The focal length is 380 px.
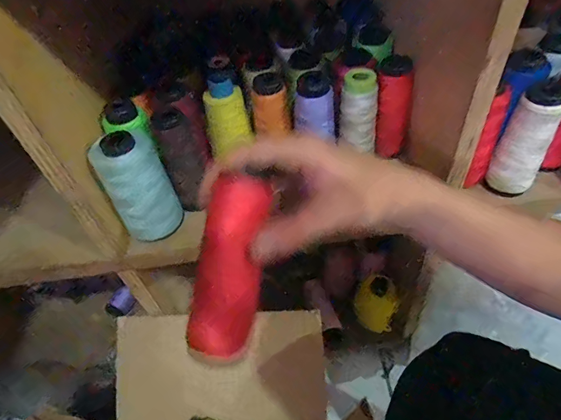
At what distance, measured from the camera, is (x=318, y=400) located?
396 millimetres

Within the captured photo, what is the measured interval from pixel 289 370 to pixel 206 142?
0.257m

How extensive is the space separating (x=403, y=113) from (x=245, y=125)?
6.63 inches

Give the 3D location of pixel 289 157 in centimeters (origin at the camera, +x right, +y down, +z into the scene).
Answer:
(0.6, -3.3, 23.6)

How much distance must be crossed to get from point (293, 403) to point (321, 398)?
0.098 ft

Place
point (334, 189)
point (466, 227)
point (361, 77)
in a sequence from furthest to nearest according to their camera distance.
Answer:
point (361, 77), point (466, 227), point (334, 189)

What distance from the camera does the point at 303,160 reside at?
9.22 inches

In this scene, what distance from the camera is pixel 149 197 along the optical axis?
0.364 m

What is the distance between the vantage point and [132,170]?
0.347 m

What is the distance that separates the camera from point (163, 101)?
38.7 centimetres

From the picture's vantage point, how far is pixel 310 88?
369mm

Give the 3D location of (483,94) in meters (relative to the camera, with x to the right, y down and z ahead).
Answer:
(0.157, -0.089, 0.293)

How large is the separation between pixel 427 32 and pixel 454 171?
0.425ft

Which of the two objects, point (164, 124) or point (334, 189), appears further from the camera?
point (164, 124)

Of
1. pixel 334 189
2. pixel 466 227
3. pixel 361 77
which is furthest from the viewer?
pixel 361 77

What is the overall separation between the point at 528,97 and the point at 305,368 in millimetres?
334

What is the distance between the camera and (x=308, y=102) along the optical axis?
0.373m

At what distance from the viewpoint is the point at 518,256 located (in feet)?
0.937

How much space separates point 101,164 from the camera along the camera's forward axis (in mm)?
333

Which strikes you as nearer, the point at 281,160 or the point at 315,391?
the point at 281,160

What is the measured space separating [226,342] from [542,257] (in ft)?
0.784

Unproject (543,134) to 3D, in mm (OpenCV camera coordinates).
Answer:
(234, -67, 337)

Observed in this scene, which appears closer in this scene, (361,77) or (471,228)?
(471,228)
